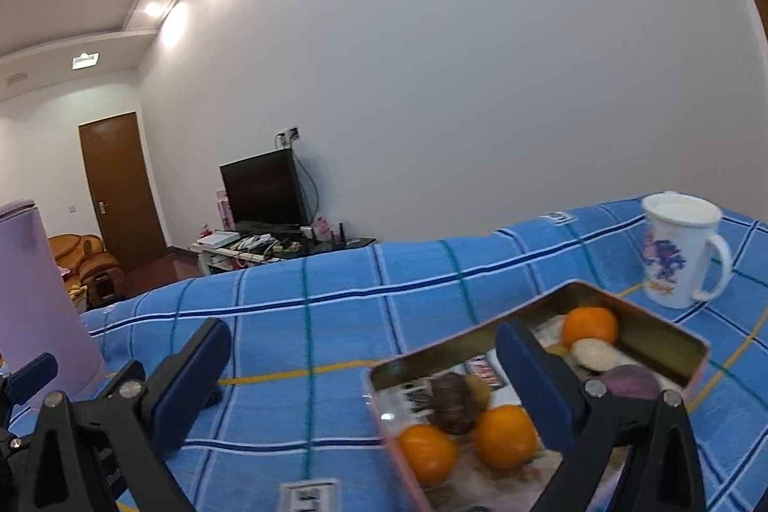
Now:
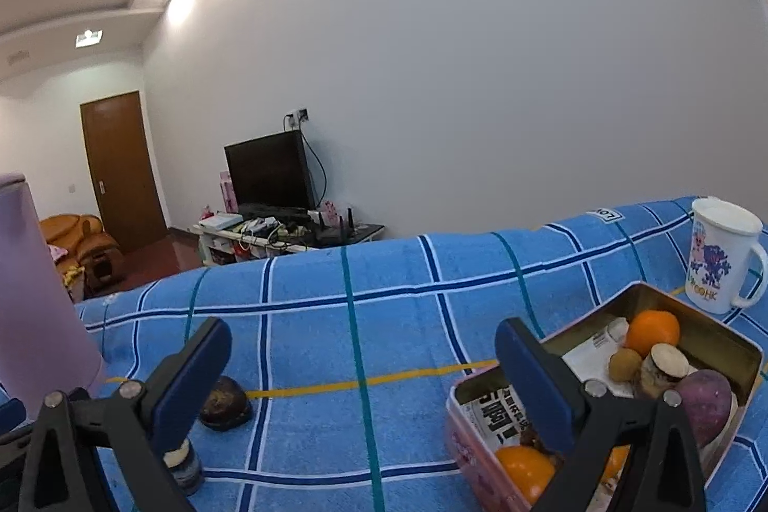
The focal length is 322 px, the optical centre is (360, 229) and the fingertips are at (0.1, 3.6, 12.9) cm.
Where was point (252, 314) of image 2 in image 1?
[226, 315]
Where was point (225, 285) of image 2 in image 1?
[205, 292]
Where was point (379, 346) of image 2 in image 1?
[328, 341]
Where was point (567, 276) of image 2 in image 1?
[508, 277]
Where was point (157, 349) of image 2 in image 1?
[149, 348]
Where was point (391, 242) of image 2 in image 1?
[345, 252]
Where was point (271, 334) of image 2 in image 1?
[241, 332]
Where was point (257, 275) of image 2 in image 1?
[231, 283]
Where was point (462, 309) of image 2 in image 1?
[405, 308]
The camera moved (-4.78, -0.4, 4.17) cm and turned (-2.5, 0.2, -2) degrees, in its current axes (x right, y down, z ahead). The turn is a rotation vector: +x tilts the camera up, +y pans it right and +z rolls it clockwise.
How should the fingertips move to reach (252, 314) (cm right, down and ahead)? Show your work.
Same point in image 1: (226, 315)
Lens distortion: too large to triangulate
Depth ≈ 26.7 cm
Right of the camera ≈ -9.6 cm
Down from the camera ≈ 7.5 cm
From the fingertips = (right, down, depth) - fingertips = (-9.6, 7.5, 26.7) - (0.1, 3.6, 12.9) = (-9.7, 3.9, 13.8) cm
Would closing now pinch that exact spot? no
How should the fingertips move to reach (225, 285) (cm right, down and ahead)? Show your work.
Same point in image 1: (205, 292)
Lens distortion: too large to triangulate
Depth ≈ 29.1 cm
Right of the camera ≈ -13.2 cm
Down from the camera ≈ 5.4 cm
From the fingertips = (right, down, depth) - fingertips = (-13.2, 5.4, 29.1) - (0.1, 3.6, 12.9) = (-13.3, 1.8, 16.2) cm
Would closing now pinch that exact spot? no
